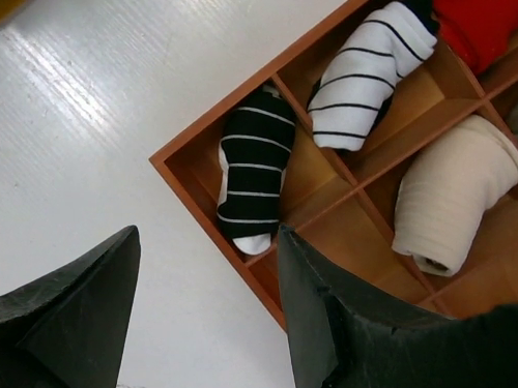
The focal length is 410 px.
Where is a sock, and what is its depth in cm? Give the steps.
Pixel: (259, 128)
Edge pixels: (219, 162), (282, 174)
Size in pixels = sqrt((282 - 219)**2 + (174 - 162)**2) = 64 px
True size ~ 4.1 cm
Distance = focal length * true size / size in pixels = 410 * 4.1 / 64 = 26.3 cm
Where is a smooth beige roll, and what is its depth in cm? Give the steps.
Pixel: (471, 167)
Edge pixels: (407, 254), (499, 132)
Size in pixels = sqrt((499 - 407)**2 + (254 - 132)**2) = 153 px
True size ~ 8.6 cm
Distance = focal length * true size / size in pixels = 410 * 8.6 / 153 = 23.0 cm
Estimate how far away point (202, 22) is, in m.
0.27
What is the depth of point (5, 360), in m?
0.06
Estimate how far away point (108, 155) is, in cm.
29.8
